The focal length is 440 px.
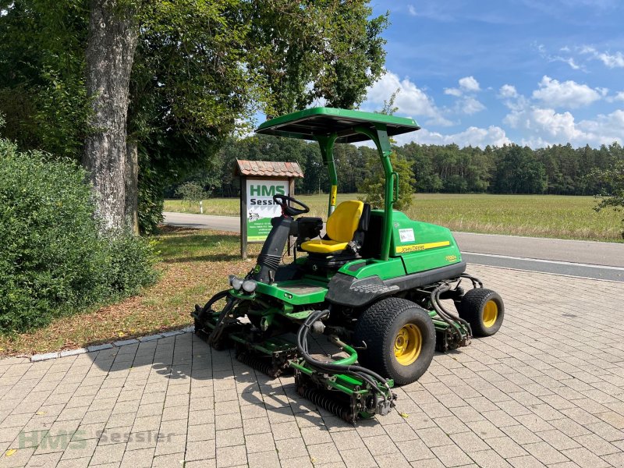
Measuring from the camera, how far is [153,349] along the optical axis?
15.2 feet

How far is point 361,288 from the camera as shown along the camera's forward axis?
380 cm

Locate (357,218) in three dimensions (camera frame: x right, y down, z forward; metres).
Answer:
(0.45, -0.15, 4.32)

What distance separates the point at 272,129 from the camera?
4.51 m

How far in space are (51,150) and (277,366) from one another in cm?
594

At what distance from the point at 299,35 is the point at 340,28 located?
1.34 metres

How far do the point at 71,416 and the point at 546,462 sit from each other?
3264mm

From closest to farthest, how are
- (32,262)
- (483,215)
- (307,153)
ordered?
(32,262), (483,215), (307,153)

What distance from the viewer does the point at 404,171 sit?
21.5 m

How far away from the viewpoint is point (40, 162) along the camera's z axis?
17.9 ft

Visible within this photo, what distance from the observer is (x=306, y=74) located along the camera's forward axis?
457 inches

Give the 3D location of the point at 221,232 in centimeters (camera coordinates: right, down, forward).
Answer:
(-354, -8, 1700)

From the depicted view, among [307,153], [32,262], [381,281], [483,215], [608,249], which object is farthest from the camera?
[307,153]

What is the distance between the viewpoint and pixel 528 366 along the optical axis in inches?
163

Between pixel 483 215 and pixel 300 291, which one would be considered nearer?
pixel 300 291

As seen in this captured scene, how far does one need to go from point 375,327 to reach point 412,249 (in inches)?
47.2

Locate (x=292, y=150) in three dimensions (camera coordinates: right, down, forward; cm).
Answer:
(-275, -1157, 6028)

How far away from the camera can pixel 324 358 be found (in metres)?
3.61

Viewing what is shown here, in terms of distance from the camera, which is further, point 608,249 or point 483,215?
point 483,215

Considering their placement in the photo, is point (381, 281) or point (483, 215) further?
point (483, 215)

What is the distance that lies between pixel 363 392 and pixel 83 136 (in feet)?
20.3

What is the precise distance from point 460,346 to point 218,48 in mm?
7292

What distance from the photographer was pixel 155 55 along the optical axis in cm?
935
